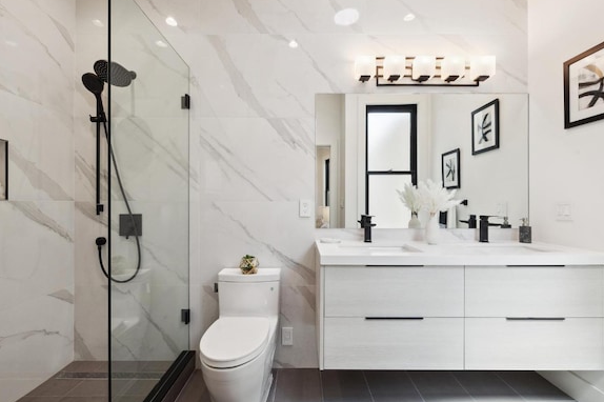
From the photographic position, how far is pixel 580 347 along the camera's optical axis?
1598mm

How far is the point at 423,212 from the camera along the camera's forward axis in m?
2.20

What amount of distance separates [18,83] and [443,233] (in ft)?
8.96

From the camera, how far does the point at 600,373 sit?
165 cm

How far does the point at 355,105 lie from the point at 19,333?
93.8 inches

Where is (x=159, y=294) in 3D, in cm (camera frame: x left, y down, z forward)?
(77, 50, 172)

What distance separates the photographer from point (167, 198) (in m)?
1.82

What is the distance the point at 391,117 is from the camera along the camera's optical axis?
2.20 metres

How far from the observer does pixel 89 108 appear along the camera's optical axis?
7.19 feet

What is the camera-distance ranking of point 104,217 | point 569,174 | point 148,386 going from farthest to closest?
point 104,217 → point 569,174 → point 148,386

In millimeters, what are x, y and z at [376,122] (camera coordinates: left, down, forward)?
(-507, -533, 2201)

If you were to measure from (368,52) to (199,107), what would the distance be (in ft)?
3.97

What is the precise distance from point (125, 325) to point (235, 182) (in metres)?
1.09

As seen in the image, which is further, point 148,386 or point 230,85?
point 230,85

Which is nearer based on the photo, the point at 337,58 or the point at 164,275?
the point at 164,275

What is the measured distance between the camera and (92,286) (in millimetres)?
2167

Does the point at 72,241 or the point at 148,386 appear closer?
the point at 148,386

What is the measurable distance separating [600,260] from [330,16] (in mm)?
2103

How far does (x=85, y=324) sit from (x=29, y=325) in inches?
14.9

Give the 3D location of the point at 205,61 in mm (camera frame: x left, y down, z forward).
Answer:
(650, -940, 2191)

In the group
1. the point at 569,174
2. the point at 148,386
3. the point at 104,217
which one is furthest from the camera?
the point at 104,217

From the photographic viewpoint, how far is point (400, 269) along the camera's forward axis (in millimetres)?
1631

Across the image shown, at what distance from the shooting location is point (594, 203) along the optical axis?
5.62 feet
